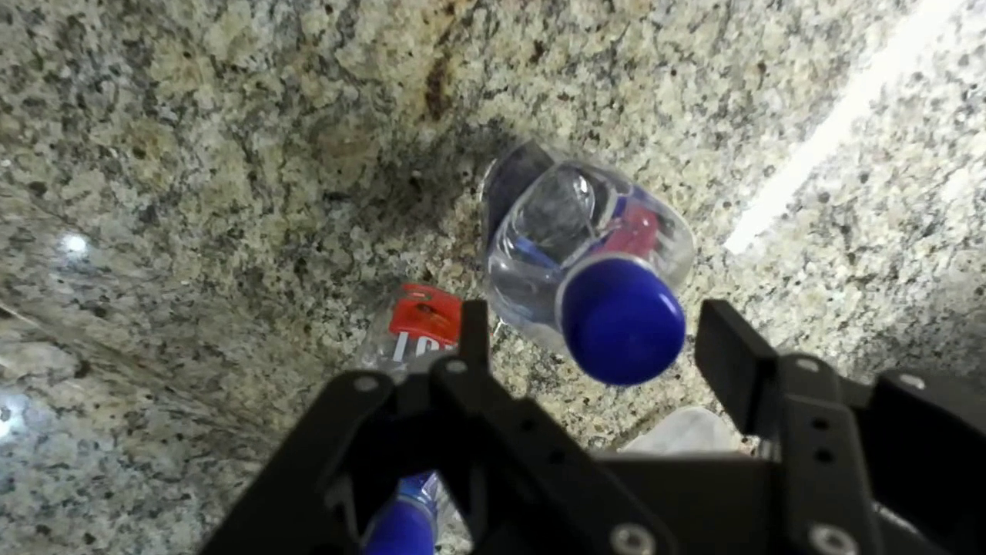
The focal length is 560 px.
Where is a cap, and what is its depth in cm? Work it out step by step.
Pixel: (621, 314)
Edge pixels: (580, 262), (656, 375)
Size in pixels = √((656 − 580)² + (375 − 262)²) = 136 px
True size ≈ 3.6 cm
Distance = focal length × true size / size in pixels = 560 × 3.6 / 136 = 14.8 cm
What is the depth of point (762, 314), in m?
0.341
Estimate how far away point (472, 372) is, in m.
0.123
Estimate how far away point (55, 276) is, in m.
0.266
